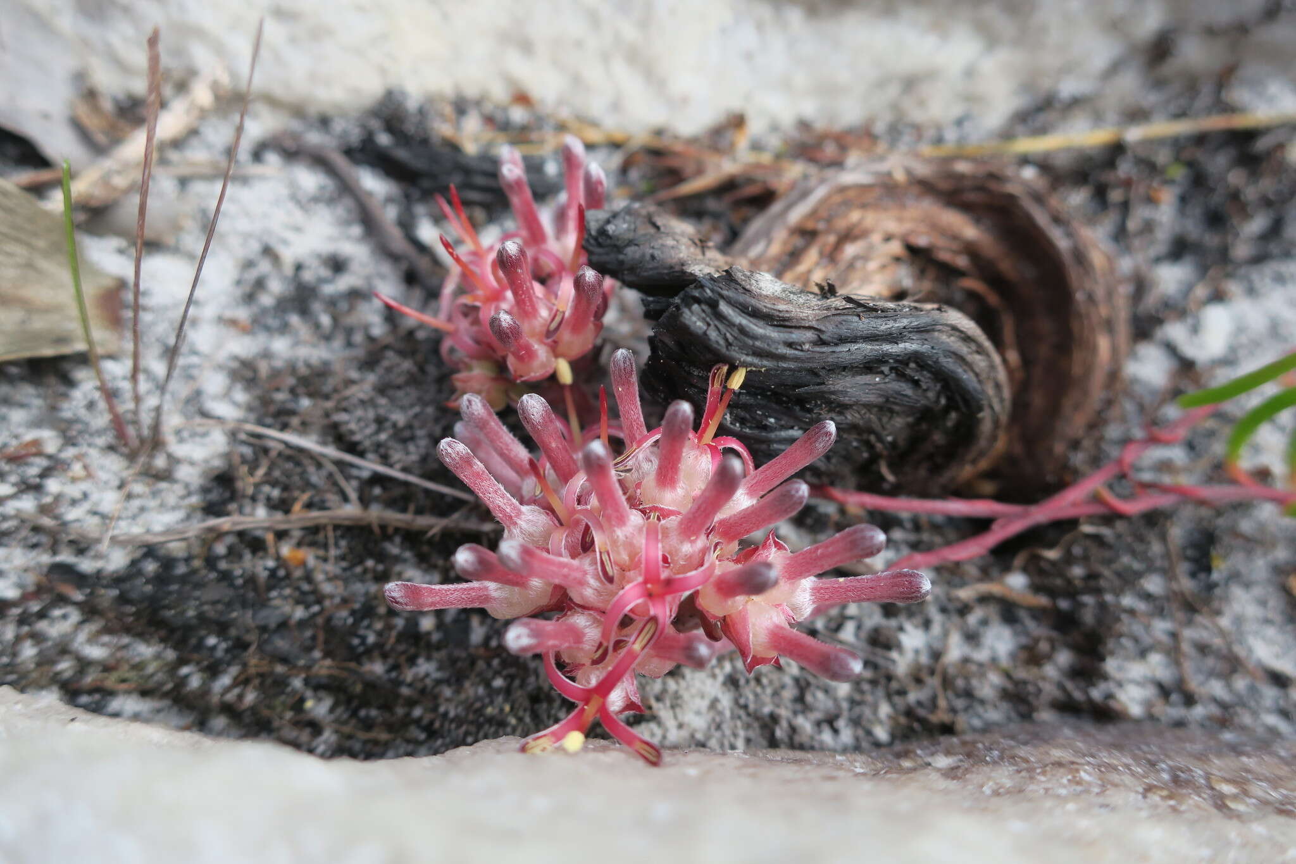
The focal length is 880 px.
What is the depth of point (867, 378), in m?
0.109
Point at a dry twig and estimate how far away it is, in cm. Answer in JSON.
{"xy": [305, 523], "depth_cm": 12.1}
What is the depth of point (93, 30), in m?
0.140
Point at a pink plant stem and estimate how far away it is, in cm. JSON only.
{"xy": [923, 504], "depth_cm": 13.0}
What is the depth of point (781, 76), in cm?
17.0
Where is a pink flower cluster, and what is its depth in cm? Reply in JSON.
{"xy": [645, 552], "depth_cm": 8.7}
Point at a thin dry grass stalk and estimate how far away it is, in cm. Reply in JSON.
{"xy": [139, 233], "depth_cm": 10.4}
